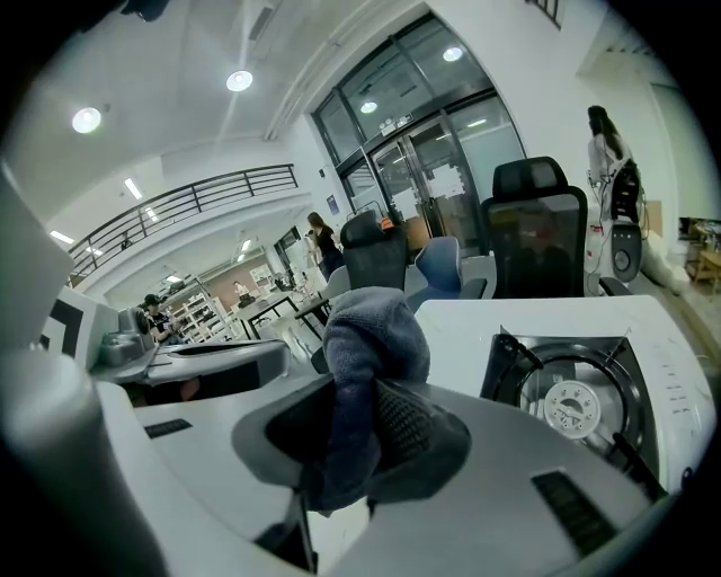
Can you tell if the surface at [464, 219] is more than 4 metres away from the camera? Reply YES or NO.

NO

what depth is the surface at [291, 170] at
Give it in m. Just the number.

3.96

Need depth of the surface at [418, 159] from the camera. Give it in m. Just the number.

2.44

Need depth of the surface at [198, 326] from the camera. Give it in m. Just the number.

2.91

